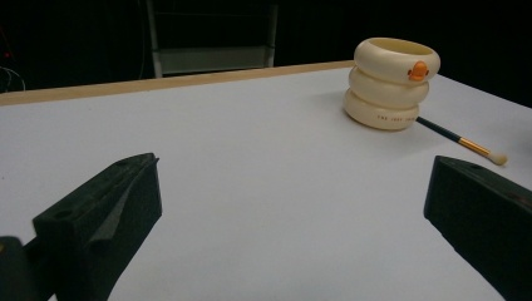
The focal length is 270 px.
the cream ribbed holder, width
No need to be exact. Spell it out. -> four inches
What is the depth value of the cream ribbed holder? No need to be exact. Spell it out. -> twelve inches
